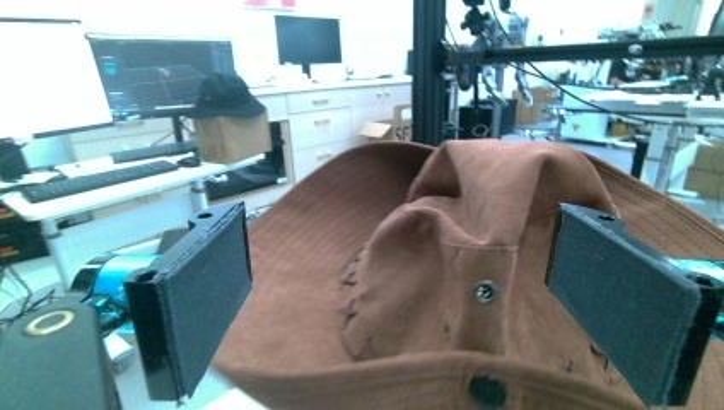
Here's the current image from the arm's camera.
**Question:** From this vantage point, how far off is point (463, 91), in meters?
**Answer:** 3.978

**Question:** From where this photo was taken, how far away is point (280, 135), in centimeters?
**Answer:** 273.7

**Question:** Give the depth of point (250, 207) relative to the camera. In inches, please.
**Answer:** 107.7

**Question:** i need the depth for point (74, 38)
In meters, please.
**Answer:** 1.265

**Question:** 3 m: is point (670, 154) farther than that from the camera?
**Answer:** No

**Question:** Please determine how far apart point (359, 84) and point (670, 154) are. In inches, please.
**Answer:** 82.8

